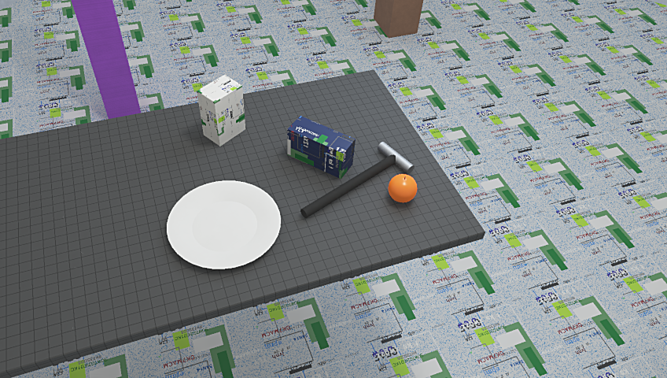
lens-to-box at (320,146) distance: 138cm.
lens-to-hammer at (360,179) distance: 140cm.
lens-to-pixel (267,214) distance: 132cm.
